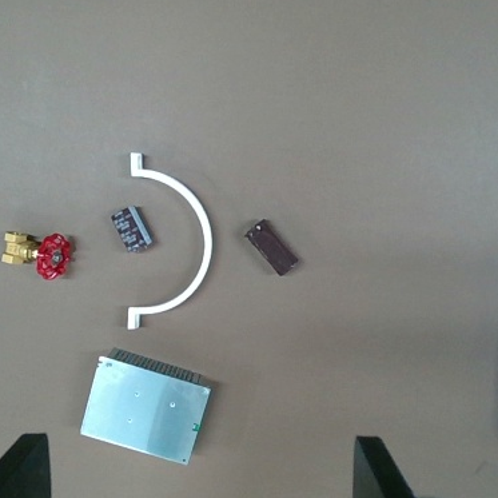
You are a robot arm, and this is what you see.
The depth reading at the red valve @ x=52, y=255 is 56.5 centimeters.
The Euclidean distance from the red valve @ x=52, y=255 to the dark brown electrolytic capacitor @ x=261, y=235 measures 23.0 centimeters.
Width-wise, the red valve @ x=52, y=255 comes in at 3.6 centimeters.
